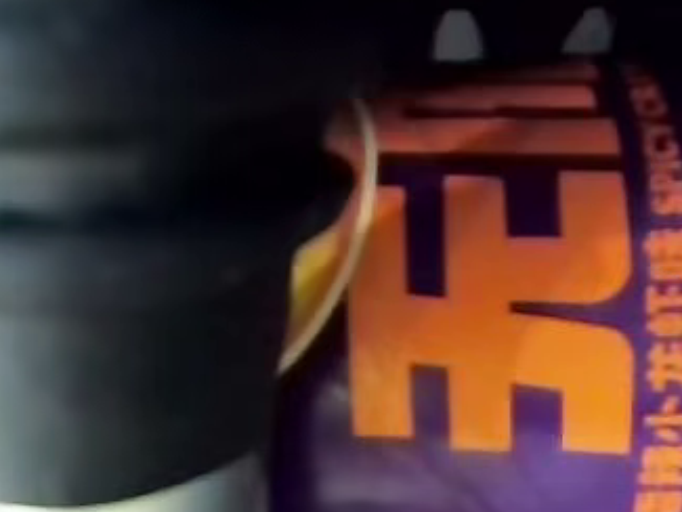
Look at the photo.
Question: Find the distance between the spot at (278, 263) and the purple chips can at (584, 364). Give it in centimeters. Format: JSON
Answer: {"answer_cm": 3.9}

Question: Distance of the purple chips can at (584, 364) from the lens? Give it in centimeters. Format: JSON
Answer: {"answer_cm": 7.3}

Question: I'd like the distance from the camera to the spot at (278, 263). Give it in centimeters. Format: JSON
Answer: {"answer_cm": 6.1}

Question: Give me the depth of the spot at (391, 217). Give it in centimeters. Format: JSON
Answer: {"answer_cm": 7.9}

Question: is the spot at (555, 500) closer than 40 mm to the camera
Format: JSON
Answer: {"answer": false}

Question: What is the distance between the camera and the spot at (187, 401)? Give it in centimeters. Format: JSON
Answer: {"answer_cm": 6.1}

